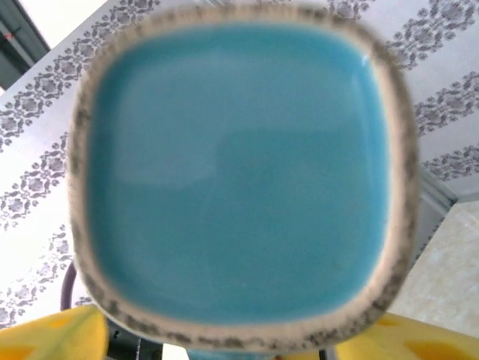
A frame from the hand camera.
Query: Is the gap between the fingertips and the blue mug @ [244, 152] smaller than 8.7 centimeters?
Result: Yes.
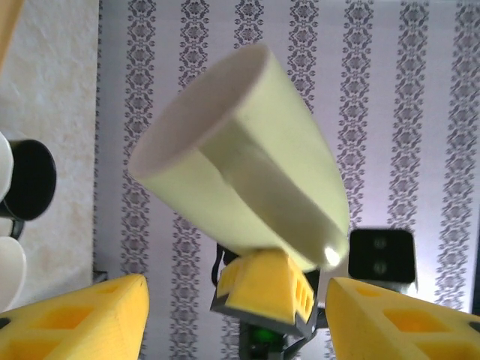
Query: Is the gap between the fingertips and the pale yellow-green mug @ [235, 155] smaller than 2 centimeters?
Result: No.
